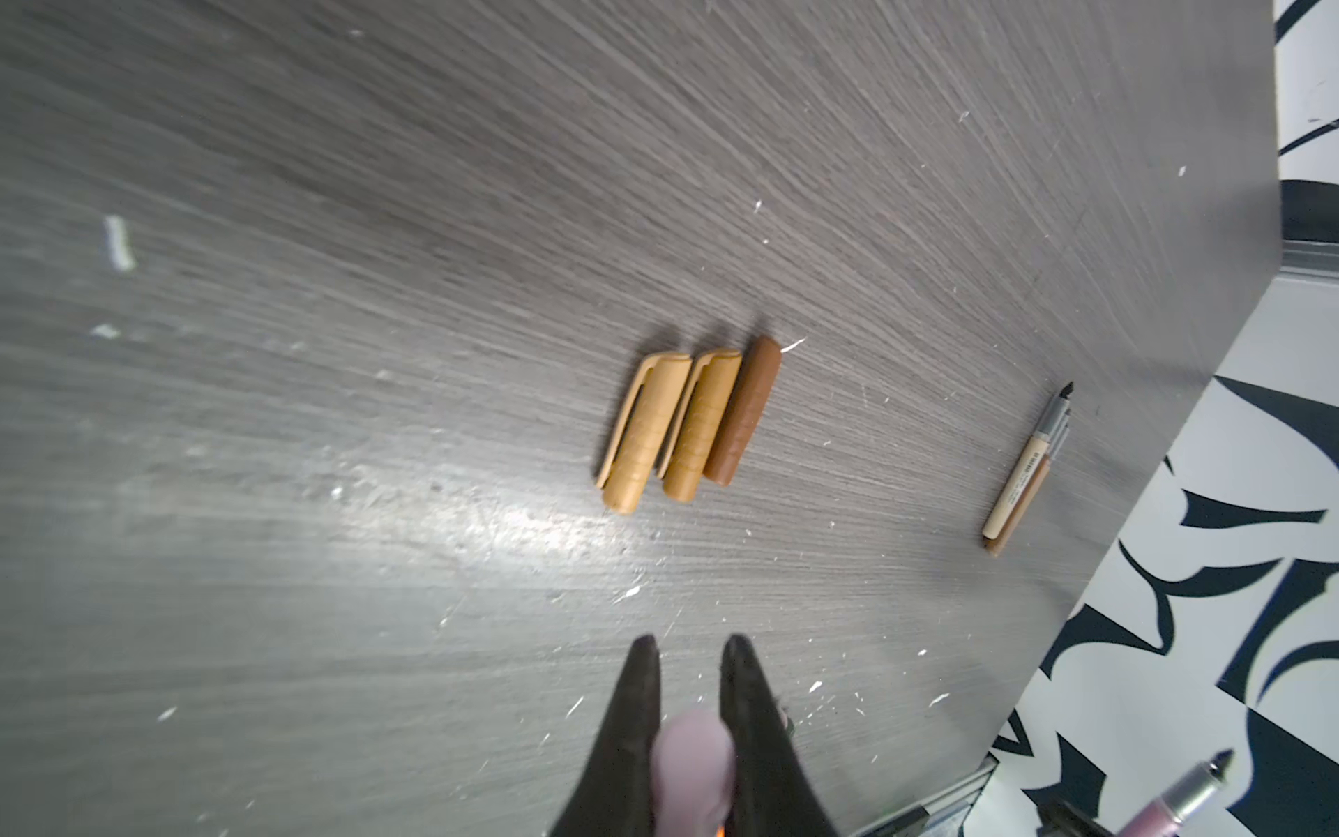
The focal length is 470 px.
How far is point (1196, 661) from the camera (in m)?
0.567
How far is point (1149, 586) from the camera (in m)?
0.613
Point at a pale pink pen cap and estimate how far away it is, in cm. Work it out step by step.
Position in the image: (689, 754)
Opposite edges: (651, 772), (734, 772)
Size in the image = 734 - 651 = 83 px
True size: about 1.1 cm
Distance from the camera = focal length * true size / size in the image = 470 * 1.1 / 83 = 6.2 cm
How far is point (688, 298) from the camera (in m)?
0.166
